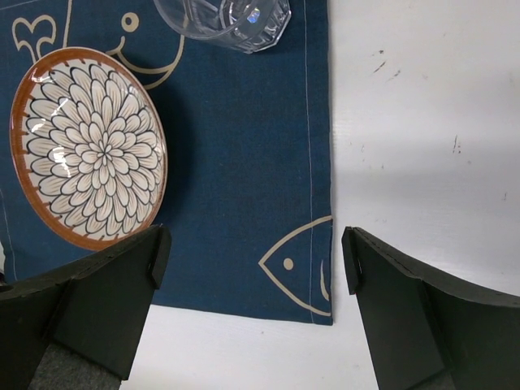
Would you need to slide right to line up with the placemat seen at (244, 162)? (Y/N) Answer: N
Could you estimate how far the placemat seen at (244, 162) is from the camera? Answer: 306 mm, roughly.
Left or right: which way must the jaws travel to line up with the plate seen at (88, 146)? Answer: From what I can see, left.
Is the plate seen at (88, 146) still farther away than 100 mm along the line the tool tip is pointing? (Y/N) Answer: Y
